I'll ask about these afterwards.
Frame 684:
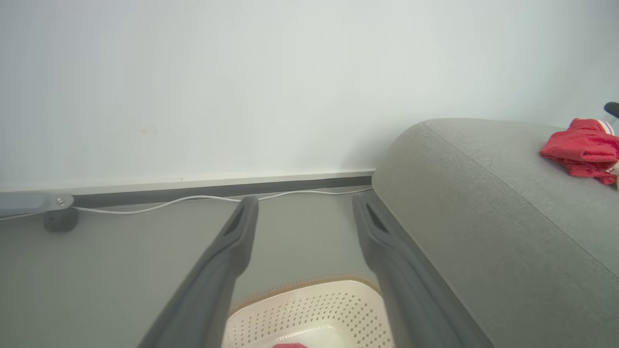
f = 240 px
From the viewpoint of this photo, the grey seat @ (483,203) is 43 cm away.
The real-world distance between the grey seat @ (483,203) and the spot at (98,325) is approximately 73 cm.
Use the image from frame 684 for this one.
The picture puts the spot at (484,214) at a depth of 42 cm.
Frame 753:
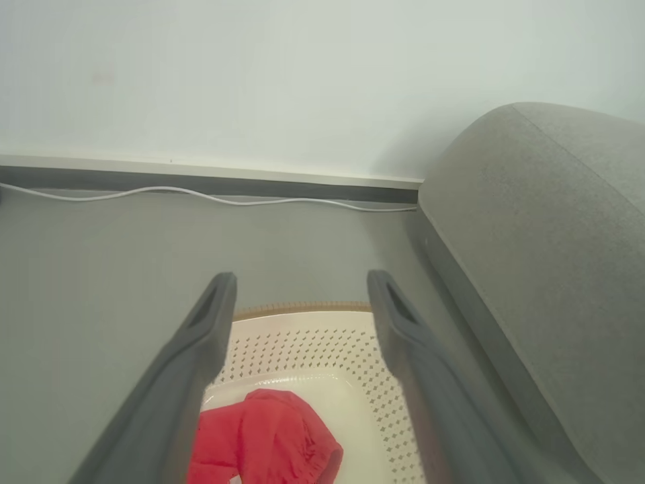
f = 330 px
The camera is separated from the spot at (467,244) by 56 cm.
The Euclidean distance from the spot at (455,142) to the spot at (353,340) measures 42 cm.
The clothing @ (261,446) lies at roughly 33 cm from the camera.
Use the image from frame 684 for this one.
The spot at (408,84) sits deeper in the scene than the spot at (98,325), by 26 cm.
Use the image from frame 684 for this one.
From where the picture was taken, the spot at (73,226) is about 52 cm away.
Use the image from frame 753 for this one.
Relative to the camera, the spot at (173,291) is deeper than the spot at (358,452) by 9 cm.
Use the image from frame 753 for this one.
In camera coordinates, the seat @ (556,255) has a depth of 43 cm.
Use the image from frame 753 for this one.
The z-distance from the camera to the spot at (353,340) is 44 cm.
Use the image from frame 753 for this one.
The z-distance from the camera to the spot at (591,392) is 38 cm.
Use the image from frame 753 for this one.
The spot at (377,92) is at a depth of 62 cm.
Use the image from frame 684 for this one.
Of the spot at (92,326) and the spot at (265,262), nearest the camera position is the spot at (92,326).
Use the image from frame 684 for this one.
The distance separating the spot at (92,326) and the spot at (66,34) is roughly 50 cm.
